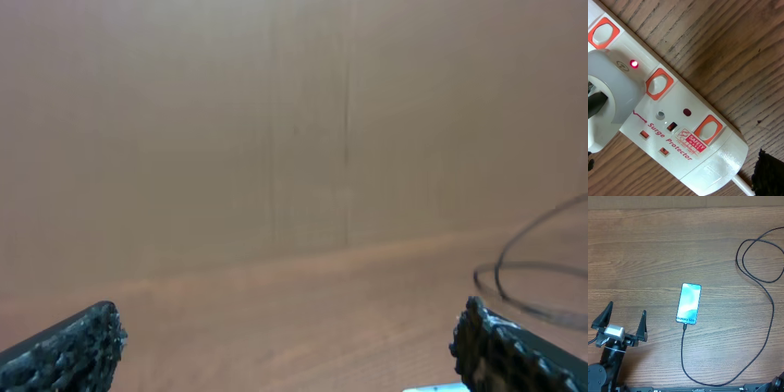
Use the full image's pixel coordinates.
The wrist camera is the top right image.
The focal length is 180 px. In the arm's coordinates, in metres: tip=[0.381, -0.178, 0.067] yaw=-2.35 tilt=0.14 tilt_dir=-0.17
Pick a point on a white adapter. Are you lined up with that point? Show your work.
White adapter: at (605, 121)
Going straight down, the gripper lands at: (676, 123)
Gap right in the picture ~ -0.042 m
Gap up in the picture ~ 0.015 m
Picture right, in the arm's axes = (cos(yaw), sin(yaw)) = (cos(-2.35), sin(-2.35)) = (-0.703, -0.711)
Picture up, in the arm's axes = (-sin(yaw), cos(yaw)) = (0.711, -0.703)
Move = gap right * picture right + gap up * picture up = -0.042 * (-0.703, -0.711) + 0.015 * (0.711, -0.703) = (0.040, 0.019) m
New position = tip + move = (0.381, -0.178) + (0.040, 0.019) = (0.421, -0.159) m
Length of the move = sqrt(0.040**2 + 0.019**2) = 0.044 m
Lined up (within 0.02 m)? 0.044 >= 0.02, so no
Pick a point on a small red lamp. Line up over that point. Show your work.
Small red lamp: at (633, 65)
Going straight down, the gripper lands at: (676, 123)
Gap right in the picture ~ -0.032 m
Gap up in the picture ~ 0.044 m
Picture right, in the arm's axes = (cos(yaw), sin(yaw)) = (cos(-2.35), sin(-2.35)) = (-0.703, -0.711)
Picture up, in the arm's axes = (-sin(yaw), cos(yaw)) = (0.711, -0.703)
Move = gap right * picture right + gap up * picture up = -0.032 * (-0.703, -0.711) + 0.044 * (0.711, -0.703) = (0.054, -0.008) m
New position = tip + move = (0.381, -0.178) + (0.054, -0.008) = (0.435, -0.186) m
Length of the move = sqrt(0.054**2 + (-0.008)**2) = 0.055 m
Lined up already (within 0.02 m)? 0.055 >= 0.02, so no
